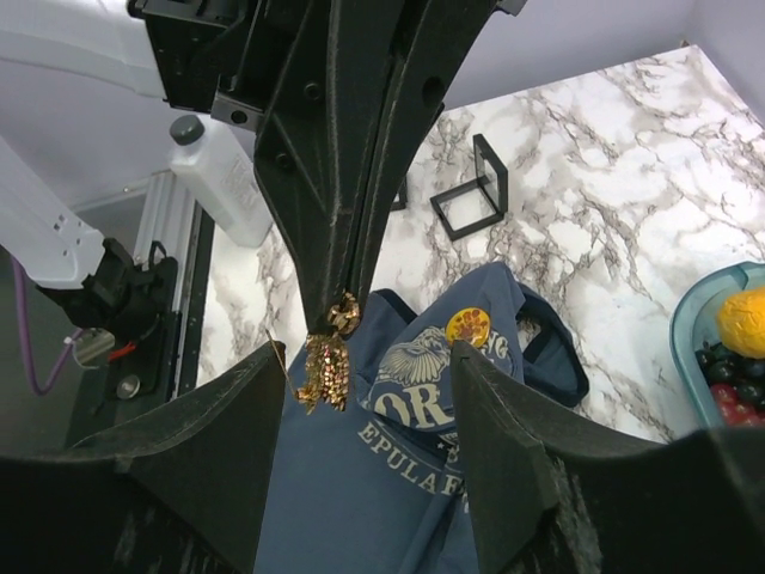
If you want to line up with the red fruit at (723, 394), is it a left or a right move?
Right, I think.
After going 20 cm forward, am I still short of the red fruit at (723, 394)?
No
